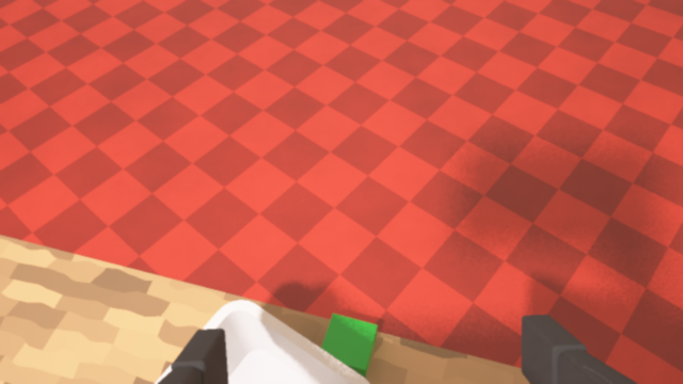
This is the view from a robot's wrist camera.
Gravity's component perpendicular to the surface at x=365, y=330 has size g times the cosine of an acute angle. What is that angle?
about 0 deg
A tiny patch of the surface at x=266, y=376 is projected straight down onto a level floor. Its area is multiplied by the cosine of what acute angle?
about 0 deg
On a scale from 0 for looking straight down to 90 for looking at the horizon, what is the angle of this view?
about 38 deg
